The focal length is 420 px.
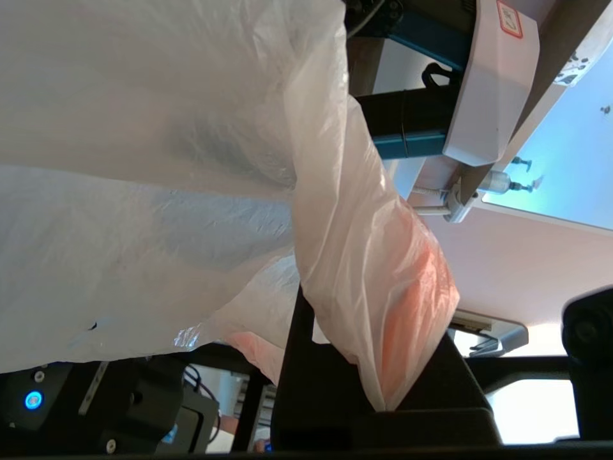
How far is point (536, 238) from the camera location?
1542mm

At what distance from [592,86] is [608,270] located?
95.1 centimetres

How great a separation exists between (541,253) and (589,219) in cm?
24.4

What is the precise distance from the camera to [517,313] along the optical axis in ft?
6.761

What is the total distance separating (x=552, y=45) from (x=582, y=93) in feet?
0.717

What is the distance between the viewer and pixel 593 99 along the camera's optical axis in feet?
3.456

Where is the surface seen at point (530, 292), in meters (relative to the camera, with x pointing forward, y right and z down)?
(1.877, 1.016, 0.283)

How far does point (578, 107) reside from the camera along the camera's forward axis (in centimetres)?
107.5

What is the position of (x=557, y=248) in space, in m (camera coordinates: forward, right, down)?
(1.577, 0.954, 0.069)

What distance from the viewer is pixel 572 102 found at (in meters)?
1.066

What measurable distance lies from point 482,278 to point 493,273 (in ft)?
0.191

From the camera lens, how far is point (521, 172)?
1285 mm

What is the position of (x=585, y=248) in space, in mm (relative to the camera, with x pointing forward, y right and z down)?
(1552, 1048, 68)

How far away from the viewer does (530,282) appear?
1804 millimetres

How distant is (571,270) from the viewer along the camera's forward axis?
66.26 inches

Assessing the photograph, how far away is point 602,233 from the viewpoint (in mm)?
1469

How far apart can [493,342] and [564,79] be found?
1.662 m
